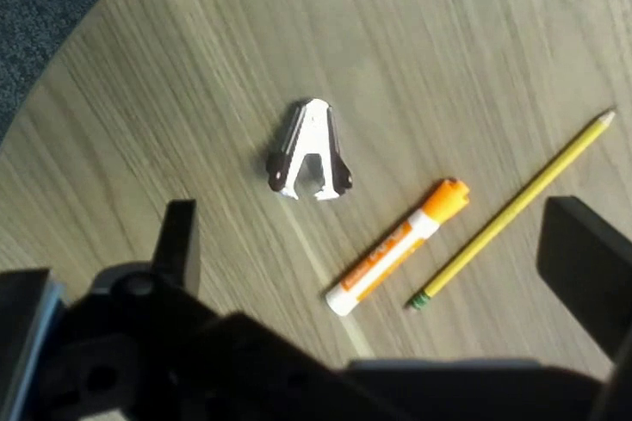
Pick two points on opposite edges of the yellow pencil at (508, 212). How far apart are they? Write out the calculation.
Physical span ≈ 18.2 cm
Endpoints: (411, 307), (613, 111)
Span in the image = √((613 − 411)² + (307 − 111)²) = 281 px
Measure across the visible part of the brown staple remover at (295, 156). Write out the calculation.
Physical span ≈ 4.4 cm
Endpoints: (267, 165), (338, 143)
Span in the image = √((338 − 267)² + (165 − 143)²) = 74 px
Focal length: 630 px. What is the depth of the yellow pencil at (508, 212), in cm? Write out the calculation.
Depth = focal length × physical span ÷ span in the image = 630 × 18.2 ÷ 281 = 40.8 cm
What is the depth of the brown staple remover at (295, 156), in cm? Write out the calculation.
Depth = focal length × physical span ÷ span in the image = 630 × 4.4 ÷ 74 = 37.5 cm
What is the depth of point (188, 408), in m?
0.097
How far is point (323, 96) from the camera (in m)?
0.367
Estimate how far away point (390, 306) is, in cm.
45.0
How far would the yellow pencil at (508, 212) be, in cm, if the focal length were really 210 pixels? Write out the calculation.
Depth = focal length × physical span ÷ span in the image = 210 × 18.2 ÷ 281 = 13.6 cm
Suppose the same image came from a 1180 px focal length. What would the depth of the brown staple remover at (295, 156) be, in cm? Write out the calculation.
Depth = focal length × physical span ÷ span in the image = 1180 × 4.4 ÷ 74 = 70.2 cm
